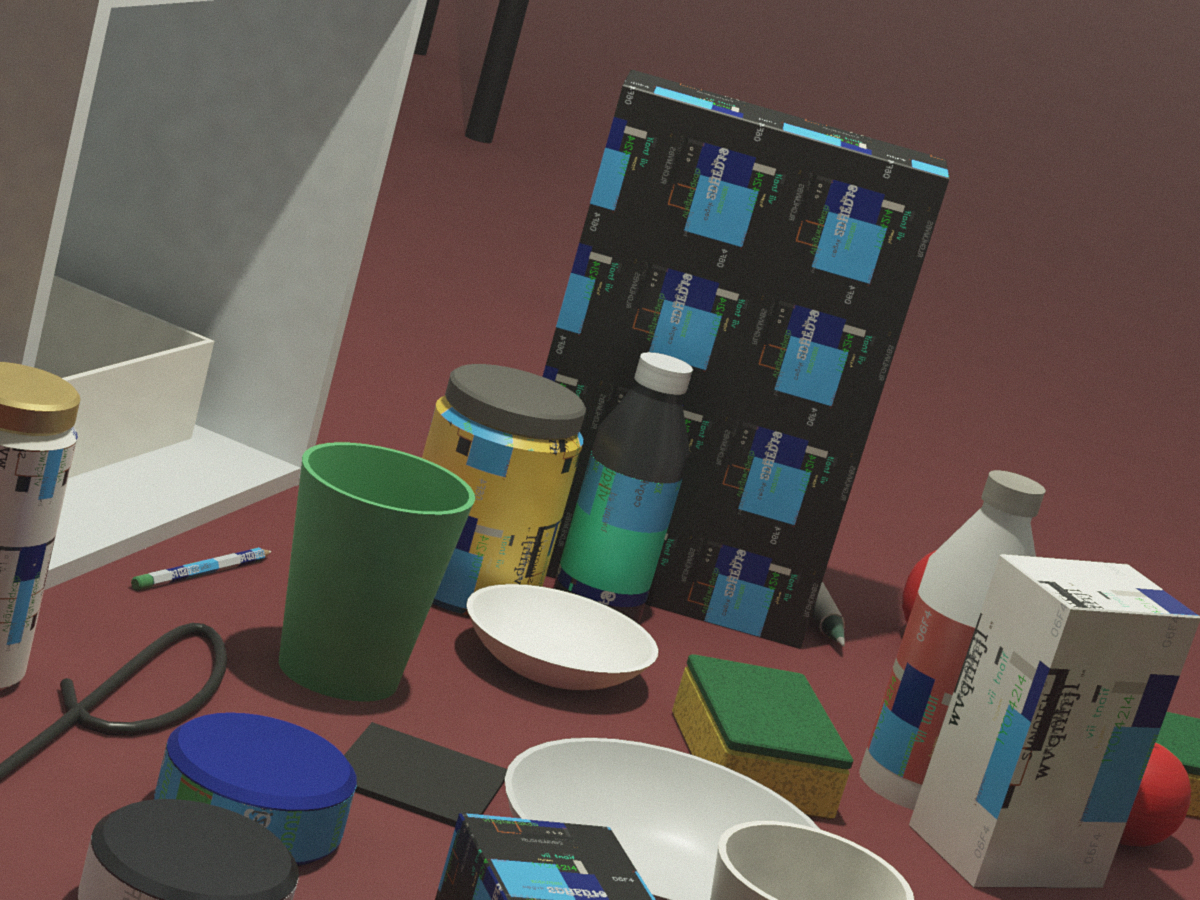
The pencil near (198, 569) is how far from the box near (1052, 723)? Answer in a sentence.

The pencil near (198, 569) lies at a distance from the box near (1052, 723) of about 1.5 feet.

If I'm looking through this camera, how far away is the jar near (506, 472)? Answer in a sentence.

In this image, the depth of the jar near (506, 472) is roughly 4.8 feet.

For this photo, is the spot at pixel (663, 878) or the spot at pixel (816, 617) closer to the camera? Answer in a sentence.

In the comparison between the spot at pixel (663, 878) and the spot at pixel (816, 617), the closer to the camera is the spot at pixel (663, 878).

